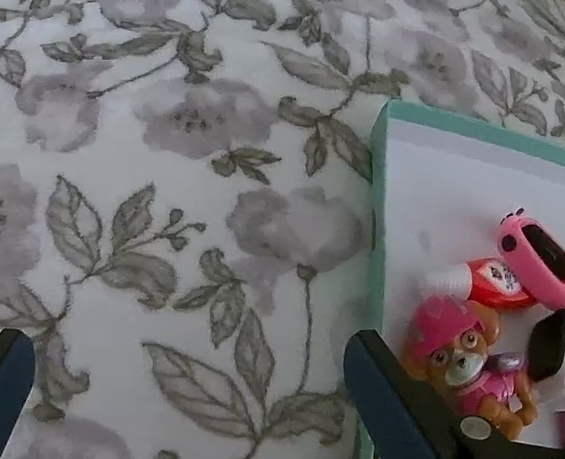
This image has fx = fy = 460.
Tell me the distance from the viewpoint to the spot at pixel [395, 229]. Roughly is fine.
9in
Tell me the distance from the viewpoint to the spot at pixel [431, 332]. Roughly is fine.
7in
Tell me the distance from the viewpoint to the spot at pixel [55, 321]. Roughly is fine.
7in
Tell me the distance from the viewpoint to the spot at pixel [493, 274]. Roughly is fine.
8in
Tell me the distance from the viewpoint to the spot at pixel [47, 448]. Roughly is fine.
6in
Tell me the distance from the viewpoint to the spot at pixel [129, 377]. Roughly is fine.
7in
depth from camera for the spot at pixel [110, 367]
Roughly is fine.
7in
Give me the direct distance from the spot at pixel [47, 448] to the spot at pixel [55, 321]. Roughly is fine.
2in
